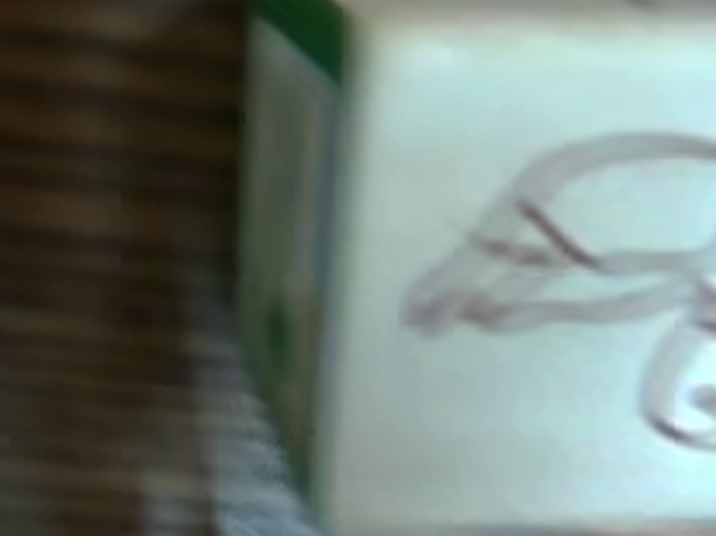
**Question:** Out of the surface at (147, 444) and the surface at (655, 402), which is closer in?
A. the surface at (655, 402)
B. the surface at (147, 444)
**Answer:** A

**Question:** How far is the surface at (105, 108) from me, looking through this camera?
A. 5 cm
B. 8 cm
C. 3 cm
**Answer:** B

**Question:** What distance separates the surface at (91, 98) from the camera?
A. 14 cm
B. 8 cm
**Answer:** B

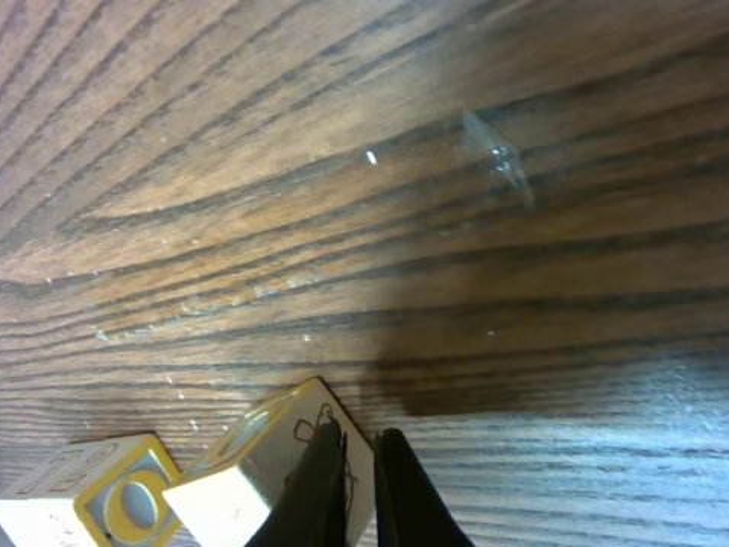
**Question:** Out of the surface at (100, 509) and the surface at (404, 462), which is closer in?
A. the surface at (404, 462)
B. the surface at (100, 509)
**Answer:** A

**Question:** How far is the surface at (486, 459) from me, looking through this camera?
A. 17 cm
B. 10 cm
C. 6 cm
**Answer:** B

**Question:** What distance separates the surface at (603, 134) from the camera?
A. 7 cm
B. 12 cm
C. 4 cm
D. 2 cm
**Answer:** A

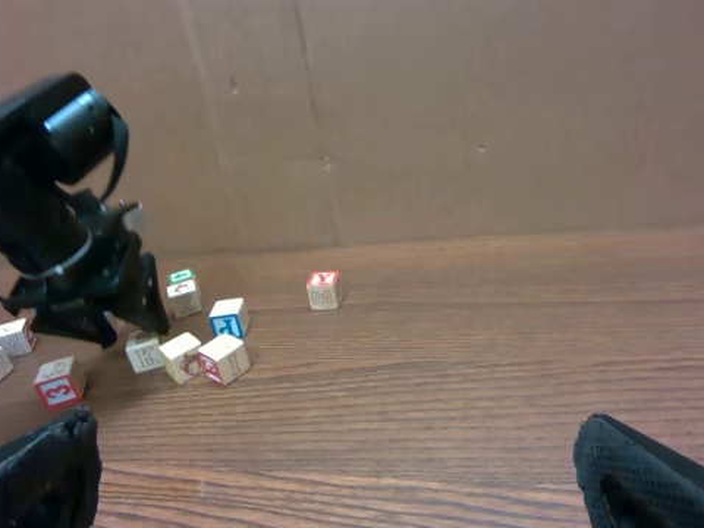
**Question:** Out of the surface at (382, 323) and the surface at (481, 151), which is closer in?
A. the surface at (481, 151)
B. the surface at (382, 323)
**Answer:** B

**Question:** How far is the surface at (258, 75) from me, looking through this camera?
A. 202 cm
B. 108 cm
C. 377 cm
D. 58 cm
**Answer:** D

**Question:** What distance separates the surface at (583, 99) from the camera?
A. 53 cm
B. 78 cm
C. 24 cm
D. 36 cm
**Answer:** A

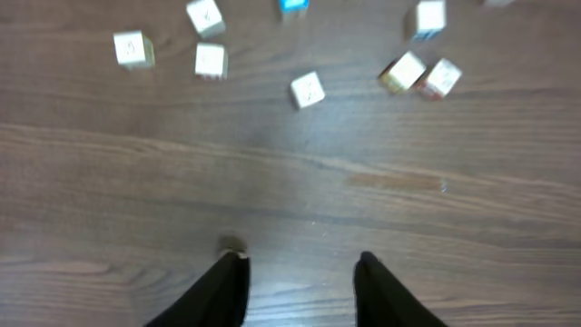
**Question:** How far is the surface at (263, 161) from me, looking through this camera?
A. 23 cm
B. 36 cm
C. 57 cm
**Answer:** B

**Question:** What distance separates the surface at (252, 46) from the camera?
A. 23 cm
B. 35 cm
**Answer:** B

